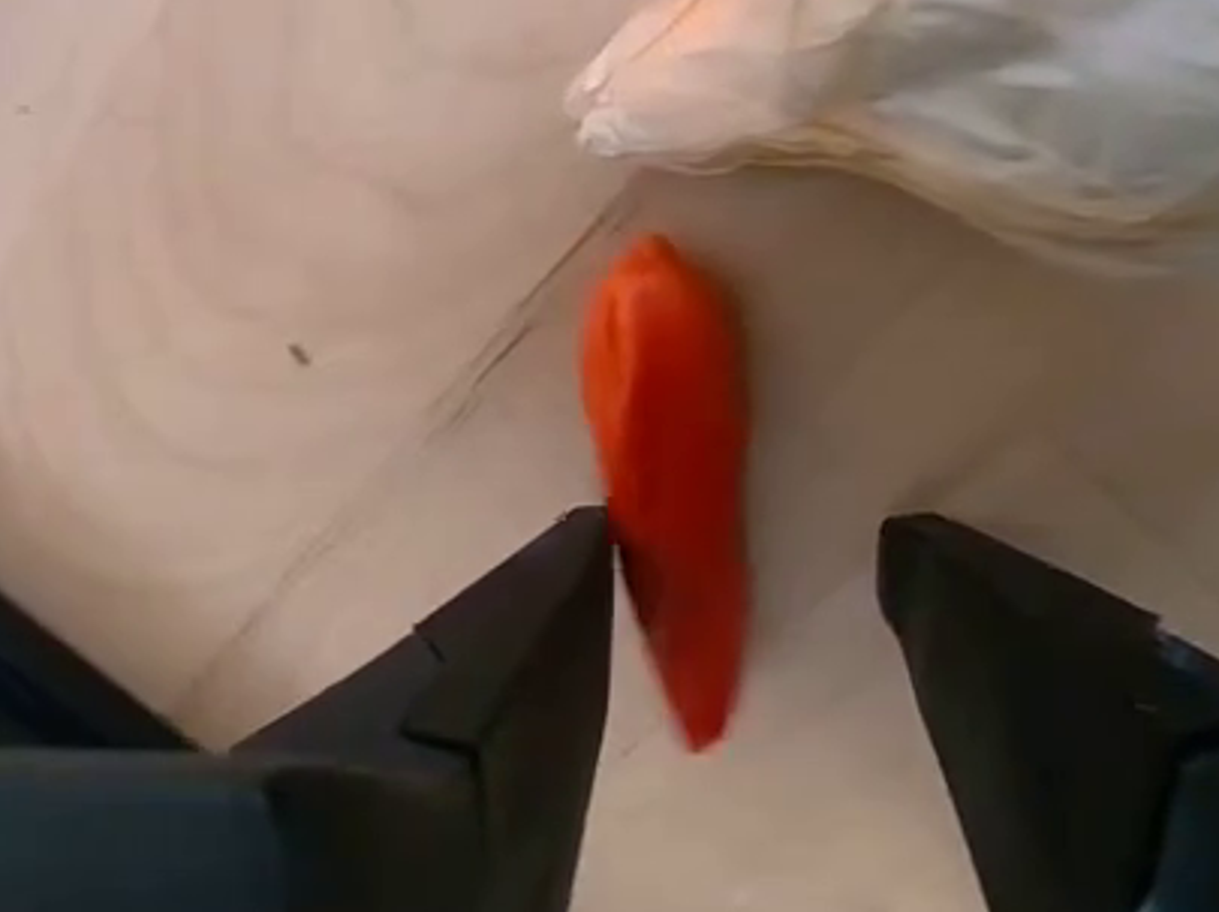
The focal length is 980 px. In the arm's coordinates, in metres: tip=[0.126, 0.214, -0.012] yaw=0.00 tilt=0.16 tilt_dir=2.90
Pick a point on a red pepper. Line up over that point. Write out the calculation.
Red pepper: pixel (675, 474)
Spot straight below the gripper: (760, 568)
Offset right in the image ≈ -0.009 m
Offset up in the image ≈ 0.013 m
Image right, in the arm's axes = (cos(yaw), sin(yaw)) = (cos(0.00), sin(0.00)) = (1.000, 0.000)
Image up, in the arm's axes = (-sin(yaw), cos(yaw)) = (0.000, 1.000)
Move = offset right · image right + offset up · image up = -0.009 · (1.000, 0.000) + 0.013 · (0.000, 1.000) = (-0.009, 0.013) m
New position = tip + move = (0.126, 0.214) + (-0.009, 0.013) = (0.117, 0.227) m
Distance to move = √((-0.009)² + 0.013²) = 0.016 m
Lined up before moving (within 0.02 m)? 0.016 < 0.02, so yes
